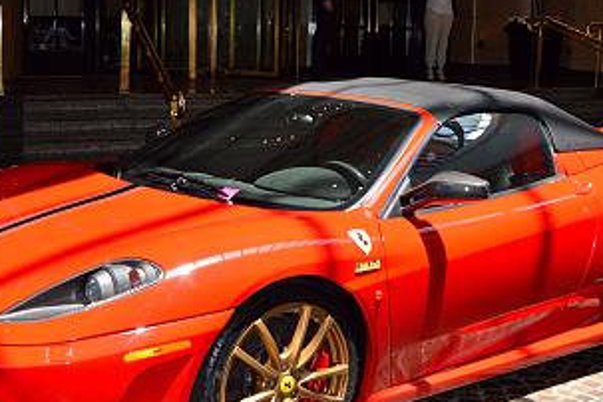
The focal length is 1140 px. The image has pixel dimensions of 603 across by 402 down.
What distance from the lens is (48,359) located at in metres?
3.35

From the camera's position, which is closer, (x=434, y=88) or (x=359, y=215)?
(x=359, y=215)

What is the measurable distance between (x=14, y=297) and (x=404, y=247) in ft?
4.74

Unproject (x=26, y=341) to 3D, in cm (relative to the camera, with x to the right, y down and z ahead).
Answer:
(-82, 42, 338)

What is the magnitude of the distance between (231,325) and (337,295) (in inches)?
19.1

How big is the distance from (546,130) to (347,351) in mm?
1652

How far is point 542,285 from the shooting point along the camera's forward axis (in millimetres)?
4761

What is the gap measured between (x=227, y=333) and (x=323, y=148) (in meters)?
1.18

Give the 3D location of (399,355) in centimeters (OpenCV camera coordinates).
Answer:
(36, 57, 421)

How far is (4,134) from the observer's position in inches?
366

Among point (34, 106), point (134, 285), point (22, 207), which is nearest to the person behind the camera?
point (134, 285)

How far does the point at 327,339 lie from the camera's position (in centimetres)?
399

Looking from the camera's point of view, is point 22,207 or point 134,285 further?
point 22,207

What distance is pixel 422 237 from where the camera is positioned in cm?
427

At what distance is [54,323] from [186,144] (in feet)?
5.44

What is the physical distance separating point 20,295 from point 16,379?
0.29 meters

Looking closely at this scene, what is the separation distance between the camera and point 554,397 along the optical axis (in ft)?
16.4

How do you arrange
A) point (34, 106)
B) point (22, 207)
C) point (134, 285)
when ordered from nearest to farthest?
point (134, 285) → point (22, 207) → point (34, 106)

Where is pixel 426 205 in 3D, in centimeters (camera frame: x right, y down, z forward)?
(48, 2, 433)

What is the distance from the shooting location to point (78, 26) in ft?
43.8

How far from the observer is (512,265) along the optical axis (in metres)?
4.59

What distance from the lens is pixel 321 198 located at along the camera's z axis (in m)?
4.26
